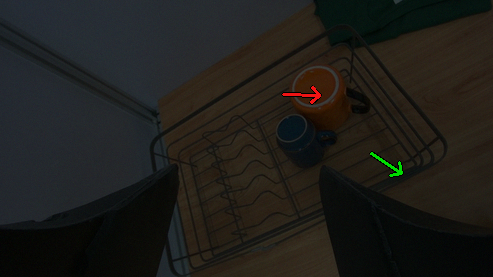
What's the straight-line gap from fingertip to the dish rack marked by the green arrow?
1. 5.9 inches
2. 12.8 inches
2
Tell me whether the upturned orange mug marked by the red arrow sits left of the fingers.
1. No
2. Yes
1
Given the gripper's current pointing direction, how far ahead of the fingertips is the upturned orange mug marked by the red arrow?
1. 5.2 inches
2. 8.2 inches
2
